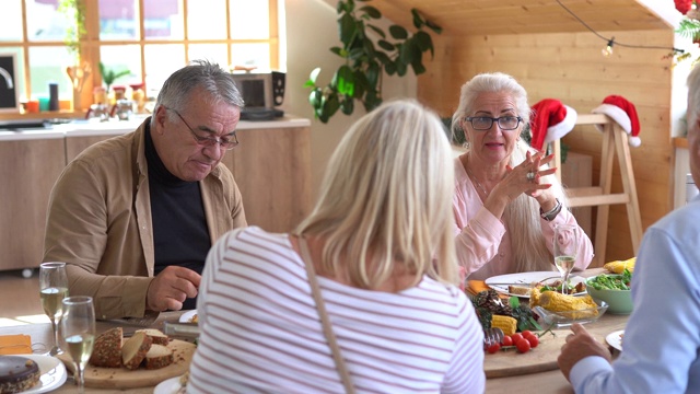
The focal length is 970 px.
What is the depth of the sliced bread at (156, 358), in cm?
191.8
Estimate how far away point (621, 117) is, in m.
4.586
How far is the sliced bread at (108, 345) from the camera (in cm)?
192.1
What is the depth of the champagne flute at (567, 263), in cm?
233.8
